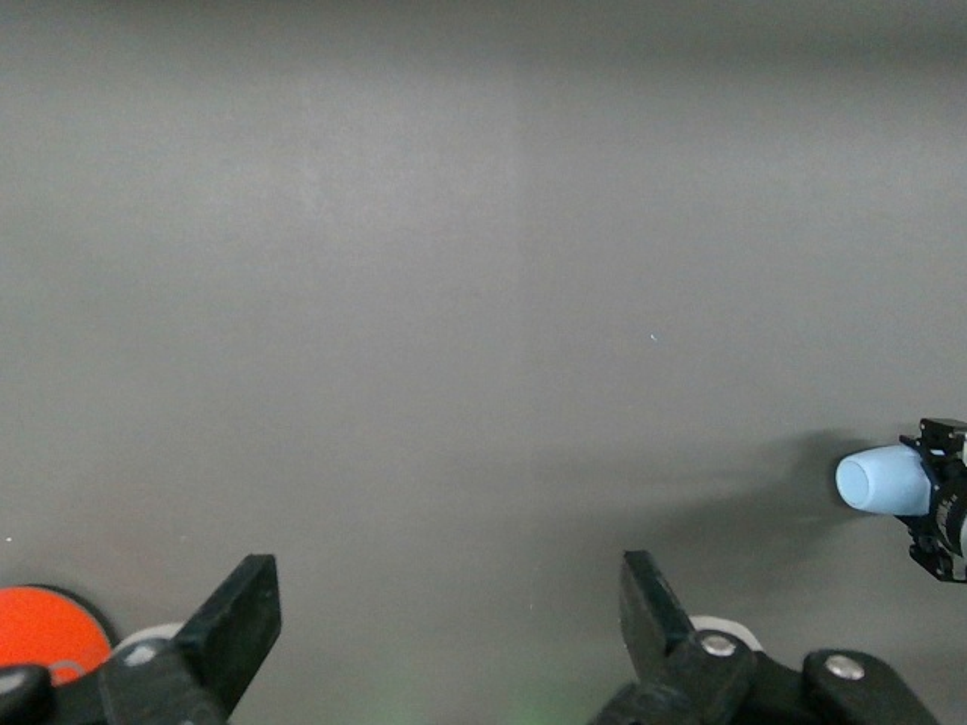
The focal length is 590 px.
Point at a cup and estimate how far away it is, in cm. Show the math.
Position in the image: (884, 479)
Edge pixels: (883, 447), (883, 514)
Span in pixels = 514 - 447 = 67 px
Physical span ≈ 6.5 cm
Distance from the camera = focal length * physical span / span in pixels = 590 * 6.5 / 67 = 57.2 cm
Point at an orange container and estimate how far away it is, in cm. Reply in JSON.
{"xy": [44, 629], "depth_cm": 61.1}
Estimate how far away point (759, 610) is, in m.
0.656
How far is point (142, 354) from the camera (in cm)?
60.2
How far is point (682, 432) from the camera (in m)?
0.627
